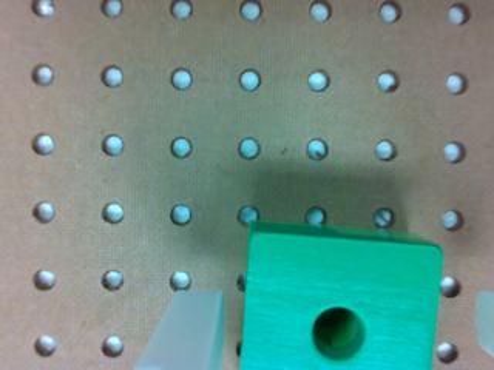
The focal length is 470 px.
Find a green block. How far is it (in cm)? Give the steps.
Location: (341, 298)
Endpoints: (246, 295), (437, 307)
Span in pixels = √((437 − 246)² + (307 − 295)²) = 191 px
Actual span ≈ 5.8 cm
Depth = focal length × actual span ÷ span in pixels = 470 × 5.8 ÷ 191 = 14.3 cm
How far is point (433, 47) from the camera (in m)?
0.173
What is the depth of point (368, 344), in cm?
14.6
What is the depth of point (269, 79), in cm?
17.3
